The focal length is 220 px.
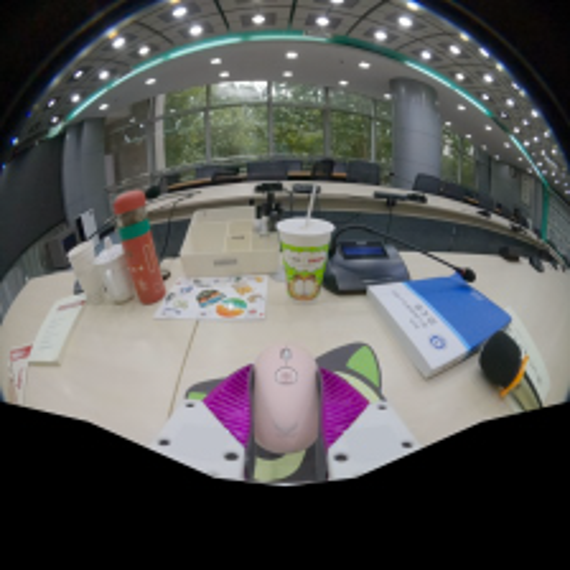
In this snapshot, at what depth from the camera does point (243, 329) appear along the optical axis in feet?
1.117

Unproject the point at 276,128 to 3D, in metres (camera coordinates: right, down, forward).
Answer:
(-0.209, -3.507, 4.116)

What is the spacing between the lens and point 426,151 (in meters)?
2.700

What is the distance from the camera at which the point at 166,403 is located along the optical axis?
0.714 ft

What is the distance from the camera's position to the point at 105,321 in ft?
1.099

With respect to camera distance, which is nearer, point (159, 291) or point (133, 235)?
point (133, 235)

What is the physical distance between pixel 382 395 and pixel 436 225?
2610mm

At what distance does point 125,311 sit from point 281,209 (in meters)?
0.409

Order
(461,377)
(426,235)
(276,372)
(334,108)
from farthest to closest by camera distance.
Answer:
(334,108) → (426,235) → (461,377) → (276,372)

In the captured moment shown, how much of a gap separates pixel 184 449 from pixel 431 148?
4.356 meters

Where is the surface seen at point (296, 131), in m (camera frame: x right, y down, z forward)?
(0.253, -3.499, 4.207)

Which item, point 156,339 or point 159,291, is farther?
point 159,291

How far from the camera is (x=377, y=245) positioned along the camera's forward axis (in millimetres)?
483

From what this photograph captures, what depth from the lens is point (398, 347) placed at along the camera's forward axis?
0.297 meters

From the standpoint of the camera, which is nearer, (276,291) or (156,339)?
(156,339)

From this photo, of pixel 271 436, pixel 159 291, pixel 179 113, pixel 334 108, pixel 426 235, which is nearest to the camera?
pixel 271 436

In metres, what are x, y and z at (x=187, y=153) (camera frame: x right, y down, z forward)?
(-2.226, -2.950, 4.041)

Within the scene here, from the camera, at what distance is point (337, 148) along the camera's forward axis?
453.0 cm

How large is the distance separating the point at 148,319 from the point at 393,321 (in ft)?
1.390

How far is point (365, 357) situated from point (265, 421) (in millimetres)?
207

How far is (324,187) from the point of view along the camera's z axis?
1.736 metres

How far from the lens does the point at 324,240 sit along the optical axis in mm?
332

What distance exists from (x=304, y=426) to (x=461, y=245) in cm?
296.1
